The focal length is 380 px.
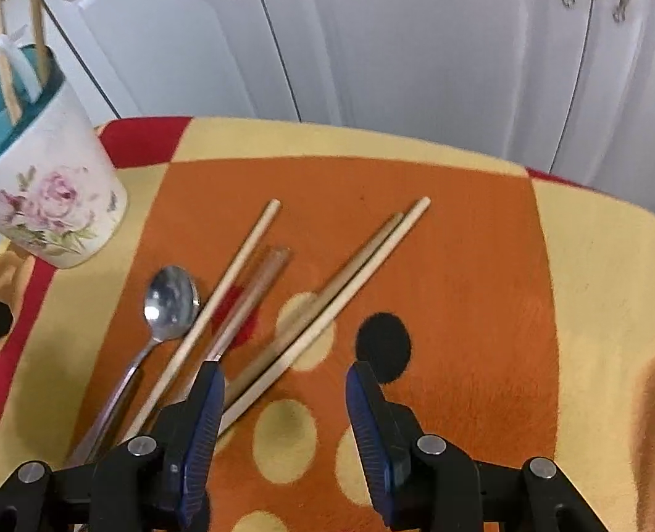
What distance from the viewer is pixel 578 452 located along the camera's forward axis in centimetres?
13.3

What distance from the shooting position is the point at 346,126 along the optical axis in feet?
2.057

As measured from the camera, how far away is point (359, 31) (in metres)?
0.456

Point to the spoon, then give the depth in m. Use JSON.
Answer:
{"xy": [170, 302], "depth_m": 0.187}

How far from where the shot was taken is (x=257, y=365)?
17.9 cm

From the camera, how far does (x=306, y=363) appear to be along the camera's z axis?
179 mm

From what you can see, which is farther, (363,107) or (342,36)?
(363,107)

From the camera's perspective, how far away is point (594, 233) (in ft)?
0.617

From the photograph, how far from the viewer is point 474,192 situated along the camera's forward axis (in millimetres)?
215

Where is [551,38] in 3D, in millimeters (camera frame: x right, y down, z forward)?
(297, -288, 361)

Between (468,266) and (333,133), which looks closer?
(468,266)

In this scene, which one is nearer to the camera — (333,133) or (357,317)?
(357,317)

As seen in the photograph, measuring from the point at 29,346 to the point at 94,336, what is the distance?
0.070 m

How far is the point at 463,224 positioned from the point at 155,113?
0.744 m

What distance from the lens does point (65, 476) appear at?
56mm

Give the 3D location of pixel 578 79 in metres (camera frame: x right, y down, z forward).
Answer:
(0.352, -0.253, 0.392)

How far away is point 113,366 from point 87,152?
0.141m

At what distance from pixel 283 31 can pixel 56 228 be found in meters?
0.443

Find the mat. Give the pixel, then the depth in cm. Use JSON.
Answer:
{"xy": [584, 332], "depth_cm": 16.2}
